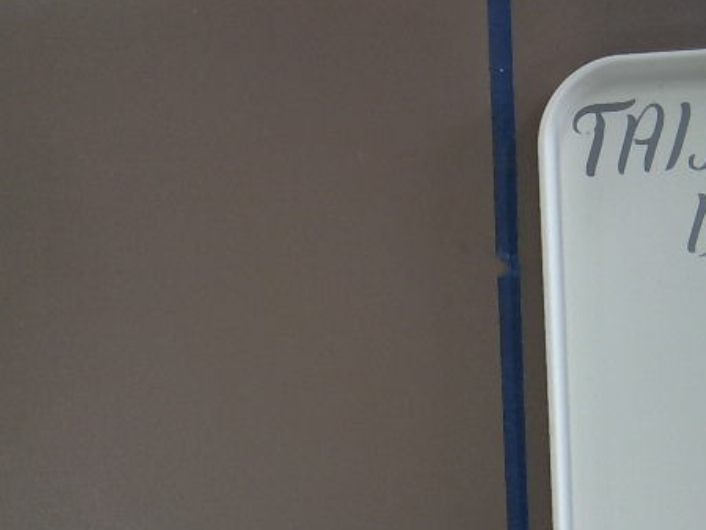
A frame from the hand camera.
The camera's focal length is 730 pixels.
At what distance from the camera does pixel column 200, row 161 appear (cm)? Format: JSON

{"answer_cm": 32.7}

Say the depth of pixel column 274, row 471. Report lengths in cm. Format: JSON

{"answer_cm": 33.6}

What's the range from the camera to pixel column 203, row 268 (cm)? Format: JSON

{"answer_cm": 33.1}

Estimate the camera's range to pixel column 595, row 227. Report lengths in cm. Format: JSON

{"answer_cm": 31.8}

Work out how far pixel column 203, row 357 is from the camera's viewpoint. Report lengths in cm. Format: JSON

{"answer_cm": 33.4}

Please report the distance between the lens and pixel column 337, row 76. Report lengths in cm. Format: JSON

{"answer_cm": 32.1}

